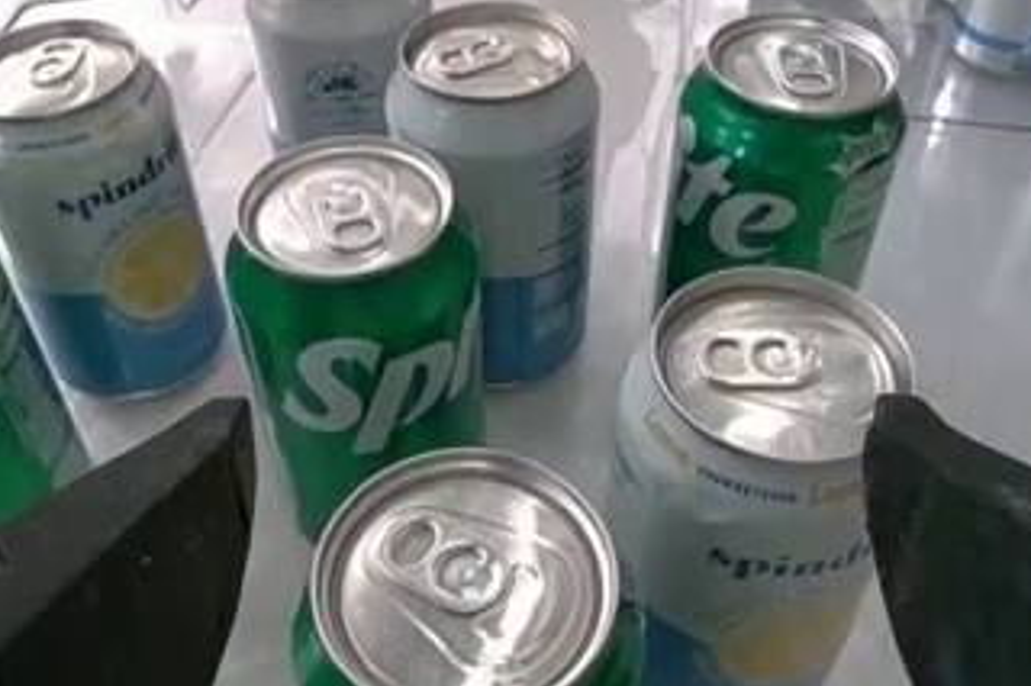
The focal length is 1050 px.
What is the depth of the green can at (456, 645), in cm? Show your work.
Actual size ≈ 6.3 cm
Edge pixels: (294, 645), (642, 645)
Size in the image = 642 - 294 = 348 px
Distance = focal length × actual size / size in the image = 1050 × 6.3 / 348 = 19.0 cm
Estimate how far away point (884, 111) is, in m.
0.29
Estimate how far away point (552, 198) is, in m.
0.32
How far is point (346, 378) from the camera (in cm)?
25.9
